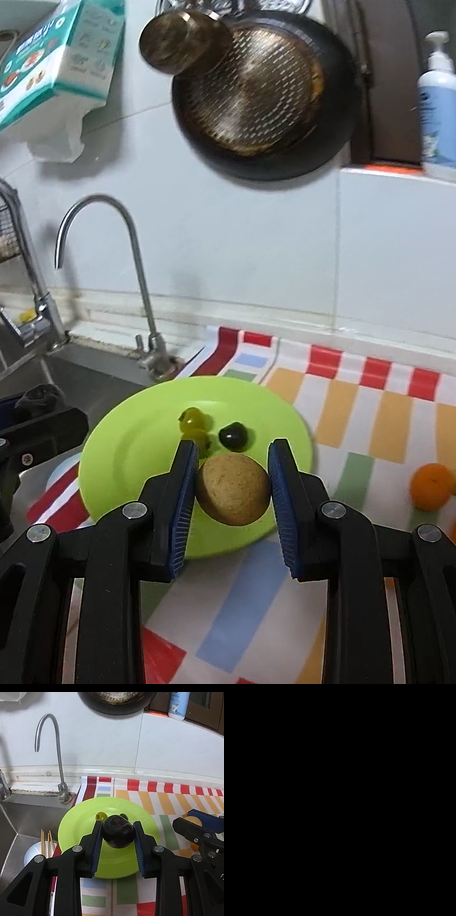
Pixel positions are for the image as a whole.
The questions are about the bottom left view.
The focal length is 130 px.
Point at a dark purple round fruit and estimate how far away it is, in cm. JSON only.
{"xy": [118, 834], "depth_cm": 9.9}
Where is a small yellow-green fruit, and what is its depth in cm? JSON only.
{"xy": [101, 816], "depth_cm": 28.8}
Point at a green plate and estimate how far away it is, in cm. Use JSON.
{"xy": [77, 828], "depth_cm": 27.7}
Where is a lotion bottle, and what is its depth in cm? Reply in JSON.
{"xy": [179, 699], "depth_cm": 29.7}
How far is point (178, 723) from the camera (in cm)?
34.2
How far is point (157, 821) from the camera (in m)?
0.33
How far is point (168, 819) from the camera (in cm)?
33.3
